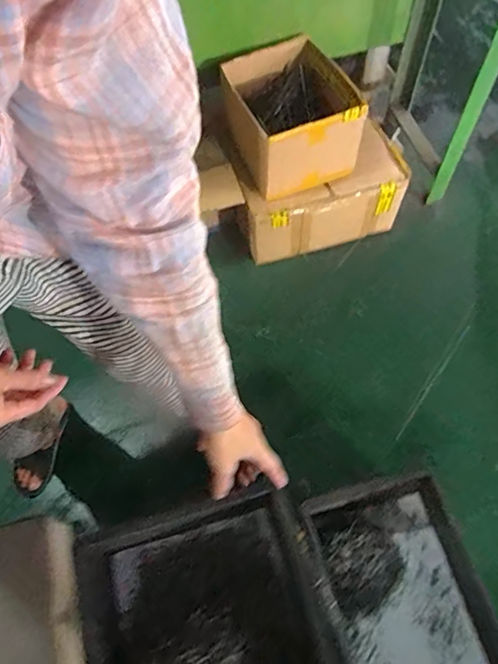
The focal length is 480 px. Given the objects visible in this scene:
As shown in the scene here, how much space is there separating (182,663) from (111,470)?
2.239 feet

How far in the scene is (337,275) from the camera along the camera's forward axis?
1.366 meters

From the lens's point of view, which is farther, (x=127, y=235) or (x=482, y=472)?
(x=482, y=472)

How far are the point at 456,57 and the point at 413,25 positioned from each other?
24.37 inches

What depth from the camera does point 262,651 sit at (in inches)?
22.86

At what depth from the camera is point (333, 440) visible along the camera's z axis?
113.4 centimetres

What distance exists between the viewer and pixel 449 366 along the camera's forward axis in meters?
1.250

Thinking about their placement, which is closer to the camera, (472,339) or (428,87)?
(472,339)

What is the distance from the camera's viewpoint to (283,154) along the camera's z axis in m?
1.115

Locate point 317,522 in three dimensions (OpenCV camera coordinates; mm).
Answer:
(128, 361, 915)

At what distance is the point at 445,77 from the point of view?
5.699 feet

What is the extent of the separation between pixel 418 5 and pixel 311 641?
1.418m

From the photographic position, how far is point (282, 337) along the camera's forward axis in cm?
127.4

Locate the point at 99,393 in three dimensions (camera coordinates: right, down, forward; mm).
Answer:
(-385, 157, 1211)

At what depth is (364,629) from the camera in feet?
2.805

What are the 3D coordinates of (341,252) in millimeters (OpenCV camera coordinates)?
(264, -227, 1383)

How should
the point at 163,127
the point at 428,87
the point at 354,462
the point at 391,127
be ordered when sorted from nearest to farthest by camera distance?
the point at 163,127, the point at 354,462, the point at 391,127, the point at 428,87

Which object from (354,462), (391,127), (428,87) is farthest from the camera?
(428,87)

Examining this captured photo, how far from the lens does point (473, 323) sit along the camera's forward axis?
129.3 cm

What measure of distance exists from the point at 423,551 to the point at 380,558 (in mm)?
85

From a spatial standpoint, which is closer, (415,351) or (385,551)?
(385,551)

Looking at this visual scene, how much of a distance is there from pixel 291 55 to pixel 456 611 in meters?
1.289

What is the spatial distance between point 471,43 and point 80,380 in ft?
5.919
